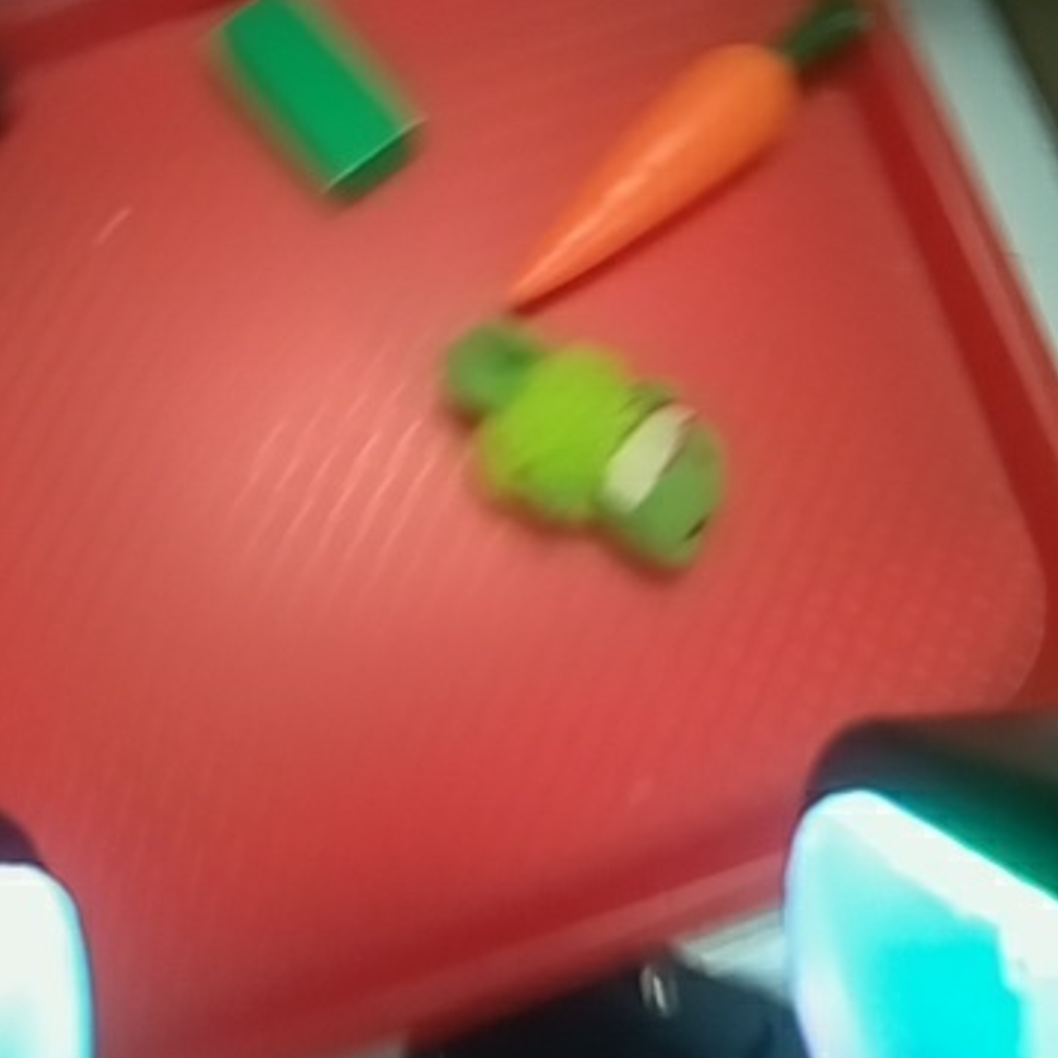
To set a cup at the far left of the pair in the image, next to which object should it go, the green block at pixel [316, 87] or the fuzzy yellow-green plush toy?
The green block.
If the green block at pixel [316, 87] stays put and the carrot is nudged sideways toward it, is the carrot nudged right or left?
Left.
